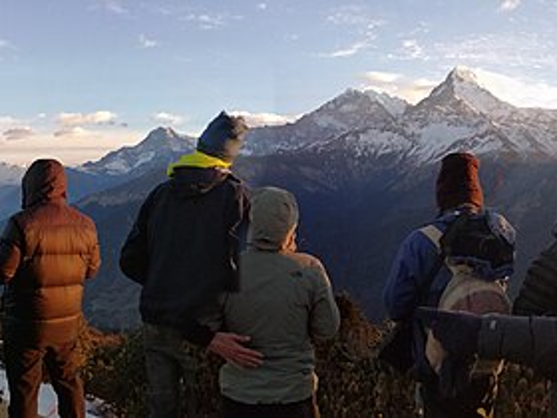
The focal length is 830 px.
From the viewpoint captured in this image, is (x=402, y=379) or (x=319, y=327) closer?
(x=319, y=327)

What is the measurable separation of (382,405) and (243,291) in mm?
2505

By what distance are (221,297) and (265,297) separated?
20cm

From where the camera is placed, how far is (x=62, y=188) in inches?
207

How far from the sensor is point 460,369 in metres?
2.83

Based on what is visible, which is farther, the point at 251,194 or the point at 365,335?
the point at 365,335

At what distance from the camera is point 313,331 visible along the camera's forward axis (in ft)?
12.0

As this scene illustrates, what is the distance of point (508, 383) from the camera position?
5.65 meters

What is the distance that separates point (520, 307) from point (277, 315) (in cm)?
104

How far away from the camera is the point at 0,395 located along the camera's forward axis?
22.5 feet

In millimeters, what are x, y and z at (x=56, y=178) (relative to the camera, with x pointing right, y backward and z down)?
(-1313, -5121, -185)

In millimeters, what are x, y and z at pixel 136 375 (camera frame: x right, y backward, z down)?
(-1166, -7069, 1385)

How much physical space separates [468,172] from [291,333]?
1.15 m

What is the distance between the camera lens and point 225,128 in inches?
155

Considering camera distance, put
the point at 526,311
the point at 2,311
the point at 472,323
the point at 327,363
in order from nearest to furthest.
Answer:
the point at 472,323 → the point at 526,311 → the point at 2,311 → the point at 327,363

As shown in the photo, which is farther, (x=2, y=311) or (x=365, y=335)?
(x=365, y=335)

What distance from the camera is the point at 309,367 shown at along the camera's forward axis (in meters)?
3.70

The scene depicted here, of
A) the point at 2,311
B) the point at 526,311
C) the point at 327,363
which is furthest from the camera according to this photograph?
the point at 327,363

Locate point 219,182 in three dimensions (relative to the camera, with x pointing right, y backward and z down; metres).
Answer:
(-0.25, -3.76, -0.12)

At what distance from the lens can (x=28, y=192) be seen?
5.07 meters

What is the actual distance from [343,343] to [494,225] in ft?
9.22

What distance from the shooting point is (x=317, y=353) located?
20.2 feet

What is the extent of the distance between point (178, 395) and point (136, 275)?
599mm
